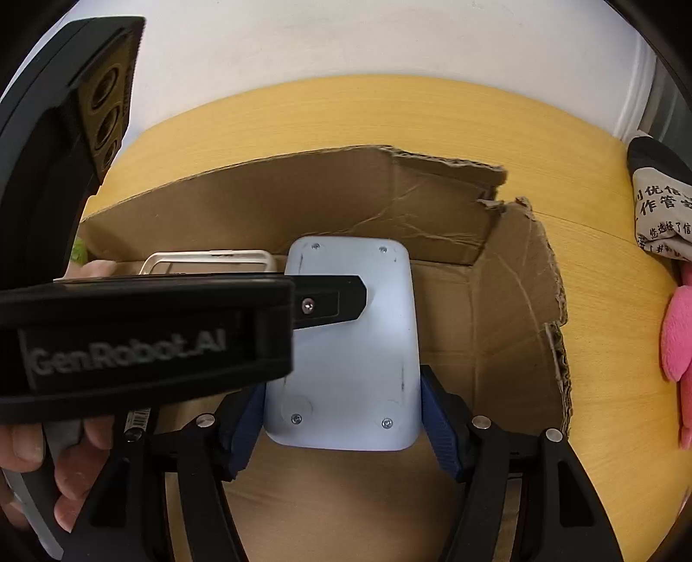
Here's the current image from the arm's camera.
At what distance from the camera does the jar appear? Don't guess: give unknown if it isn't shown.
unknown
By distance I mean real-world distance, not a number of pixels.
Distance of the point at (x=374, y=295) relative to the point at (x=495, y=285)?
0.074 m
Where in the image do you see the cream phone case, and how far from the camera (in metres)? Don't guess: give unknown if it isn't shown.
(x=211, y=262), 0.192 m
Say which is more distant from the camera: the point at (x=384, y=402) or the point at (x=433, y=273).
The point at (x=433, y=273)
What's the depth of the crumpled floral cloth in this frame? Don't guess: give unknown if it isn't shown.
unknown
